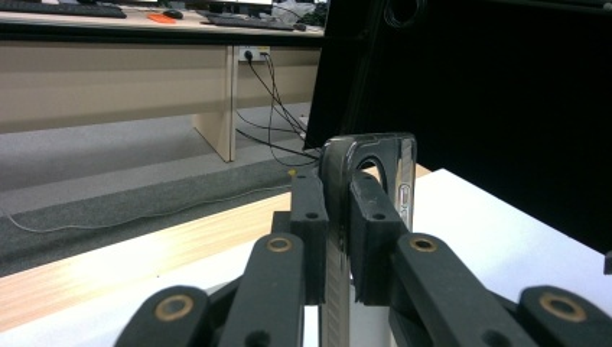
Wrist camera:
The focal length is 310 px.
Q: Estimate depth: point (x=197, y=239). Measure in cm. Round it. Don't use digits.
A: Forty-five centimetres.
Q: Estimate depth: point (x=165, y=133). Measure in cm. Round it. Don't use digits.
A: Two hundred nine centimetres.
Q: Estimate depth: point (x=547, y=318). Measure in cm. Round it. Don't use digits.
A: Five centimetres.
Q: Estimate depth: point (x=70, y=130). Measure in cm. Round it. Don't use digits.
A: One hundred ninety-seven centimetres.
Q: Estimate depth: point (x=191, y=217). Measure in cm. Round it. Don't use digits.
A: One hundred forty-five centimetres.
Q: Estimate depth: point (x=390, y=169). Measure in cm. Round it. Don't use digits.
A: Thirteen centimetres.
